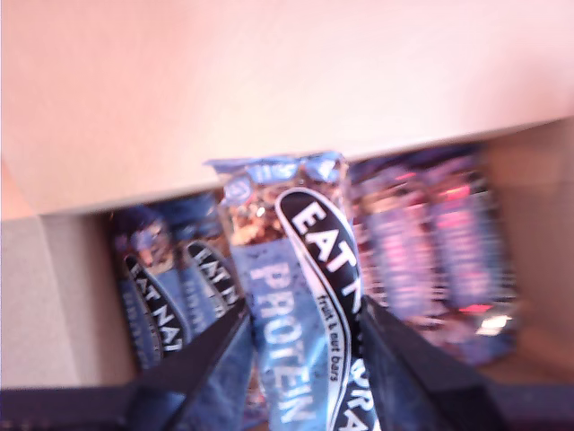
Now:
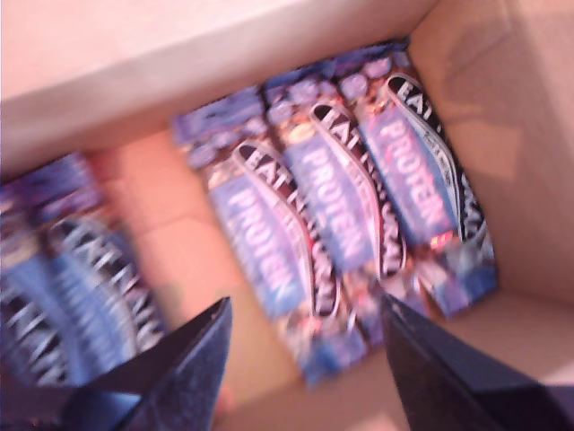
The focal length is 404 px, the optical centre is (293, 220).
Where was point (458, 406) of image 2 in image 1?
on the gripper
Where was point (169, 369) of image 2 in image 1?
on the gripper
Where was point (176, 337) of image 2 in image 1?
on the gripper
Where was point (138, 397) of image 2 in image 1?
on the gripper
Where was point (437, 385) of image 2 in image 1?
on the gripper
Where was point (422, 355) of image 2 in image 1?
on the gripper
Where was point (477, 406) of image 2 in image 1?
on the gripper
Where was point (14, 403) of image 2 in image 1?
on the gripper
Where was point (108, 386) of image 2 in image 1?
on the gripper
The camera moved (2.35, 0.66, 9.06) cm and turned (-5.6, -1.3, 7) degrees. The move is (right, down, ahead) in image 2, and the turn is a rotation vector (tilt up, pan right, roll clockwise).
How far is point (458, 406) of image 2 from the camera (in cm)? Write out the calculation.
In image 1: it moves with the camera, so can't triangulate
Estimated depth ≈ 8.2 cm
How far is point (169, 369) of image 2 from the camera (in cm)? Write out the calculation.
In image 1: it moves with the camera, so can't triangulate
Estimated depth ≈ 8.7 cm
